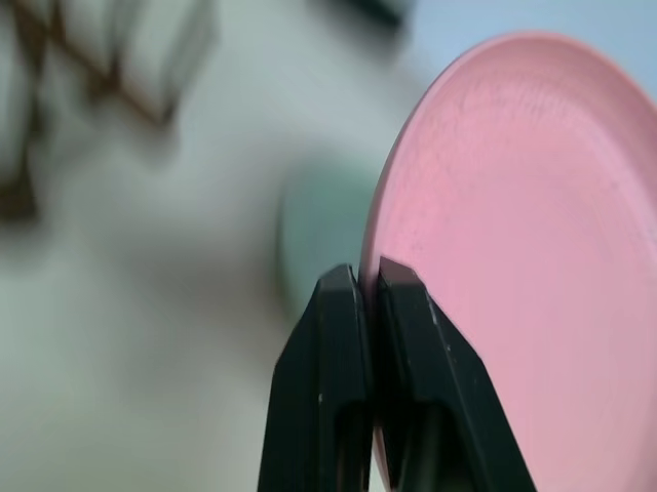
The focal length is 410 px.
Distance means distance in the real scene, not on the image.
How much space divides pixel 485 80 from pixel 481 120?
13 mm

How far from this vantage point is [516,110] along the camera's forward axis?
0.485 ft

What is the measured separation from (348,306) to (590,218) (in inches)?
5.55

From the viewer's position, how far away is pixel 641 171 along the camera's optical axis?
0.178 metres

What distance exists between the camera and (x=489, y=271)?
13.2 cm

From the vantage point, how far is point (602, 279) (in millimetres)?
162

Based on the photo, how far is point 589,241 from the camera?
0.531 feet

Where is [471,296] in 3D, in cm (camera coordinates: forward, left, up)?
(12.7, -4.7, -1.6)

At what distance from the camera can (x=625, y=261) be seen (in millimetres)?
171

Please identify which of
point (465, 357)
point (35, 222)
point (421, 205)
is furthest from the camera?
point (35, 222)

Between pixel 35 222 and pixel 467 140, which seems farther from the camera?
pixel 35 222

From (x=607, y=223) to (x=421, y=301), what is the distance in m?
0.142

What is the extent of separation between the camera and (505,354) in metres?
0.129

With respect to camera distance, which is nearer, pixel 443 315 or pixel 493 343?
pixel 443 315

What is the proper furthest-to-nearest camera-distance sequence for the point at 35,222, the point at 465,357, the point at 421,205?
the point at 35,222 > the point at 421,205 > the point at 465,357

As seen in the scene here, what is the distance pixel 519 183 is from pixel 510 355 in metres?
0.062

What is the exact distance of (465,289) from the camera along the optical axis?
0.127 meters

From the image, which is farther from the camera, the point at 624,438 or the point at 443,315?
the point at 624,438

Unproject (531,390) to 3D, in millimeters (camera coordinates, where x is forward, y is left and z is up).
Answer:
(132, -68, -48)

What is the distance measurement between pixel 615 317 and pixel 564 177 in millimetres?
60

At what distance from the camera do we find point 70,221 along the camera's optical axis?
0.199 m

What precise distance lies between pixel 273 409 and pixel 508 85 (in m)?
0.138

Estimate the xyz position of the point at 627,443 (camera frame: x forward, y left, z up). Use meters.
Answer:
(0.149, -0.113, -0.074)
